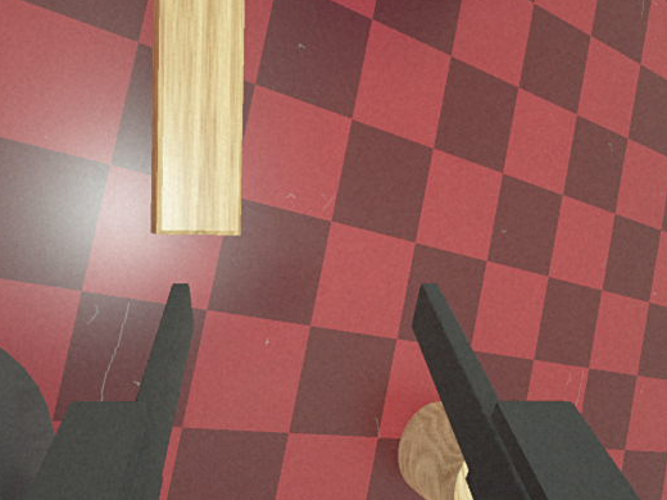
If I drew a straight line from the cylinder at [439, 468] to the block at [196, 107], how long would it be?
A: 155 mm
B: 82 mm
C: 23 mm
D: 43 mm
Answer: A
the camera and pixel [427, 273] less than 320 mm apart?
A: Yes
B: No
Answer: A
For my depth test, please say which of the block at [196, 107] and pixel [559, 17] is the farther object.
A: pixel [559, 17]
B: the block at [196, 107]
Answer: A
